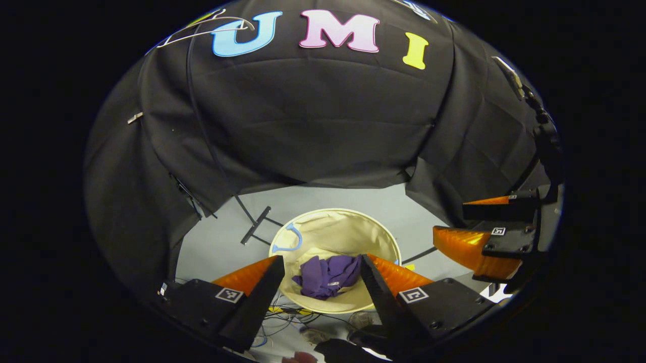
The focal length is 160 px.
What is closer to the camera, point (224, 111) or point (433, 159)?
point (224, 111)

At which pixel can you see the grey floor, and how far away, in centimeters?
(216, 247), 77.8 centimeters

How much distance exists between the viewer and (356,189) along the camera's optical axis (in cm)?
107.7

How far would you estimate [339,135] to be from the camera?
758 mm

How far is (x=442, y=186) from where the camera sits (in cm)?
92.0

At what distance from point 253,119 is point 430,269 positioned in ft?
4.619

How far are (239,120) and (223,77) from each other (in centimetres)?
24.9

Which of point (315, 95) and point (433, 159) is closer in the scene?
point (315, 95)

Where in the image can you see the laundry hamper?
[374,230]

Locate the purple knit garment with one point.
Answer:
(327, 277)

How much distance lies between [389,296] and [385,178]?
1.075 meters

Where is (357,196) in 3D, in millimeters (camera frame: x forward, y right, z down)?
(1046, 230, 96)

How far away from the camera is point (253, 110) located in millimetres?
574

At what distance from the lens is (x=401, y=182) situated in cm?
109.5

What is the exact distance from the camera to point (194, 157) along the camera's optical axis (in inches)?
27.11

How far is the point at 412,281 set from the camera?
0.081 m

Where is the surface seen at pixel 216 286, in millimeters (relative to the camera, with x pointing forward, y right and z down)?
(66, -70, 77)

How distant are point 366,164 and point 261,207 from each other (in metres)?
0.745

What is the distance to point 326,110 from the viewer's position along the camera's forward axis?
63.9 centimetres

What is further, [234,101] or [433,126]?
[433,126]
